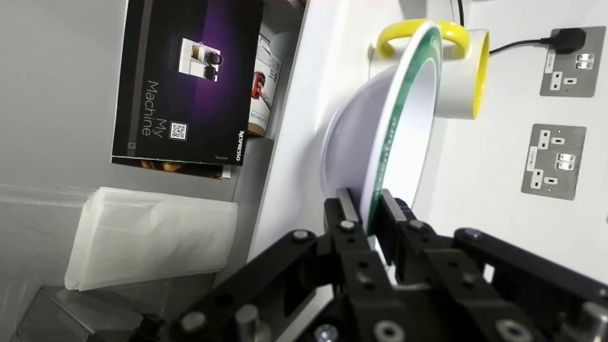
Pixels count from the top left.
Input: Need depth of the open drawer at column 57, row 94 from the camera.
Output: It's roughly 27.3 centimeters from the lens.
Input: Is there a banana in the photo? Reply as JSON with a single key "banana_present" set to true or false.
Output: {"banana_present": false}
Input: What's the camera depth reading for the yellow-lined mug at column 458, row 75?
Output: Roughly 27.8 centimeters from the viewpoint.
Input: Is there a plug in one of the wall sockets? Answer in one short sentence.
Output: Yes, a black plug is in one of the sockets.
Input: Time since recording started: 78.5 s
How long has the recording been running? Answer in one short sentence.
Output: The recording has been running for 78.5 s.
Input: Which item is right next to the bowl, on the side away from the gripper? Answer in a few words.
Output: a mug
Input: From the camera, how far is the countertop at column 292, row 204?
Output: 25.4 centimeters.
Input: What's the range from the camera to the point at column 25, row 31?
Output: 24.9 centimeters or so.
